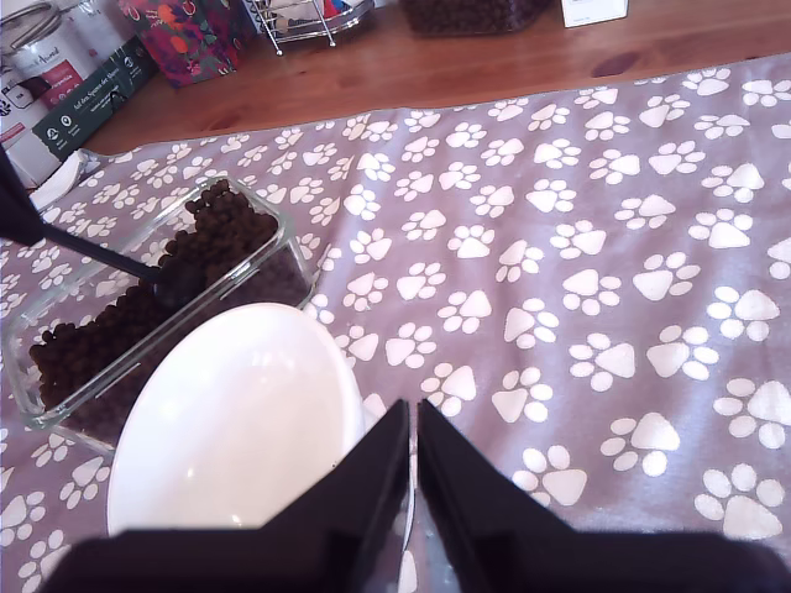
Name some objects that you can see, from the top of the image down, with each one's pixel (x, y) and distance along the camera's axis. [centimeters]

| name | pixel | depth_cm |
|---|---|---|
| metal wire basket | [278, 29] | 68.7 |
| dark green box | [66, 127] | 69.8 |
| paw print tablecloth | [592, 285] | 31.3 |
| clear container | [95, 414] | 30.9 |

